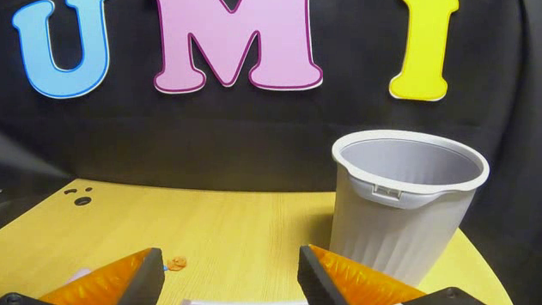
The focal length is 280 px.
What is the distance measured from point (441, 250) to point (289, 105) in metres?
0.468

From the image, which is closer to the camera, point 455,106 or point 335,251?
point 335,251

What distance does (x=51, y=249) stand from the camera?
0.414 m

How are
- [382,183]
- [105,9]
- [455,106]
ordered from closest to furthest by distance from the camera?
[382,183]
[105,9]
[455,106]

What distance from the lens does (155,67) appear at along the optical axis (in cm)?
55.8

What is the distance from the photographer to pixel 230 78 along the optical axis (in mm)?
588

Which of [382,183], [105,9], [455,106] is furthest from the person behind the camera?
[455,106]

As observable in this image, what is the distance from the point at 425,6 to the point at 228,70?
0.539 metres

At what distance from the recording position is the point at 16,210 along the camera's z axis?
0.521 meters

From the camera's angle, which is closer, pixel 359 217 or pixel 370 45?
pixel 359 217

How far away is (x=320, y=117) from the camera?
64.7 centimetres

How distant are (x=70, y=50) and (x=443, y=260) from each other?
0.980 meters

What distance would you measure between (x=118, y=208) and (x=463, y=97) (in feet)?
3.286

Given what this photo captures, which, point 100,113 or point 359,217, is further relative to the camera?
point 100,113

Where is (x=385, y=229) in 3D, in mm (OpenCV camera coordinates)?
(142, 108, 306)

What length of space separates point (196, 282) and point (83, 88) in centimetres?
55.1

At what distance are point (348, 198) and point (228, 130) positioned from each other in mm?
384

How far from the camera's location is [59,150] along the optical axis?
626 mm

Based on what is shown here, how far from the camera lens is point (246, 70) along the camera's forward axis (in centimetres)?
58.5

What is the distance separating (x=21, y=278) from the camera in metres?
0.306

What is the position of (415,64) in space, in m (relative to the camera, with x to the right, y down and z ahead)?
(0.374, -0.239, 0.595)

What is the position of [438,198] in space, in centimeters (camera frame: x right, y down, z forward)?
(19.4, 6.1, 27.0)

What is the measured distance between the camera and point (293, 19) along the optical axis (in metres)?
0.537
